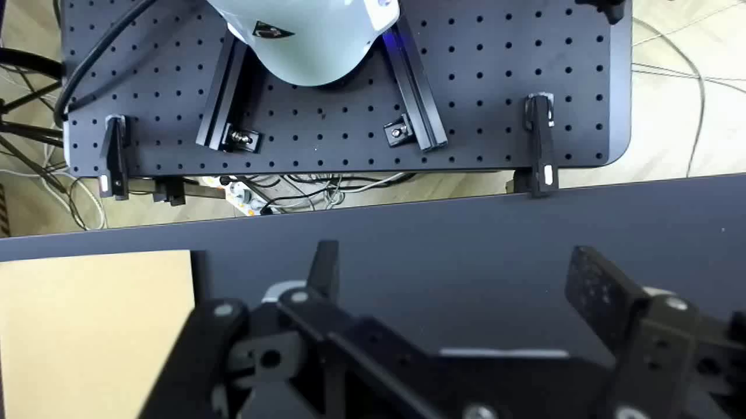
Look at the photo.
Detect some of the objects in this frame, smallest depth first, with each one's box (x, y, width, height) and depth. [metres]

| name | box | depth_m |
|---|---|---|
| black clamp | [514, 93, 44, 104] | 0.432 |
| black clamp | [382, 13, 66, 138] | 0.464 |
| black clamp | [98, 115, 32, 85] | 0.526 |
| yellow paper sheet | [0, 251, 194, 168] | 0.562 |
| black clamp | [153, 177, 32, 30] | 0.606 |

